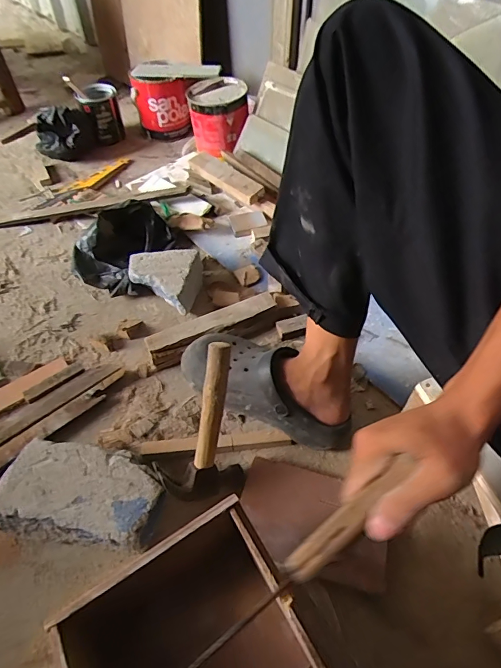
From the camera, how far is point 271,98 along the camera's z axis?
101.5 cm

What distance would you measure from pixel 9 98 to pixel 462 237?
150.7 cm

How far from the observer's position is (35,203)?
3.408 ft

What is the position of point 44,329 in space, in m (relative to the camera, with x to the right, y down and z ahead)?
(-0.381, -0.007, 0.793)

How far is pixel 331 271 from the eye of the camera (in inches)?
19.58

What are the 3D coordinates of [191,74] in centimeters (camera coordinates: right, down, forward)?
(-15.3, -67.9, 111.9)

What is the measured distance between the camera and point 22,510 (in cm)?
52.9

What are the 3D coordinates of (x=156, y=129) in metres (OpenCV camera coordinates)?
(-0.263, -0.574, 1.202)

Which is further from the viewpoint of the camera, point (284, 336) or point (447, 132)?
point (284, 336)

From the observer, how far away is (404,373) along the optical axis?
2.347ft

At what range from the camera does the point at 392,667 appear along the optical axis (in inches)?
18.98

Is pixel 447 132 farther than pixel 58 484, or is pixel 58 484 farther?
pixel 58 484

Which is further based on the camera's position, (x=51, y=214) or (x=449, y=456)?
(x=51, y=214)

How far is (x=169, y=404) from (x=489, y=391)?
0.51m

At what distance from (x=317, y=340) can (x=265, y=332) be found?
22.6cm

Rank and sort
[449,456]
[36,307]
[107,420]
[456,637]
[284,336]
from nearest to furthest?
[449,456]
[456,637]
[107,420]
[284,336]
[36,307]

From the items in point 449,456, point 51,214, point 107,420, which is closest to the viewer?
point 449,456

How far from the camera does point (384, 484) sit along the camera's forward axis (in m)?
0.29

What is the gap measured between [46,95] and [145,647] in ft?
5.54

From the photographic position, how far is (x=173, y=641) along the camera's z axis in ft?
1.38

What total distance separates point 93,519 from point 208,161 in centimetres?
82.7

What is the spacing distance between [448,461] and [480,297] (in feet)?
0.58

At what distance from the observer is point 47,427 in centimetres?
65.5
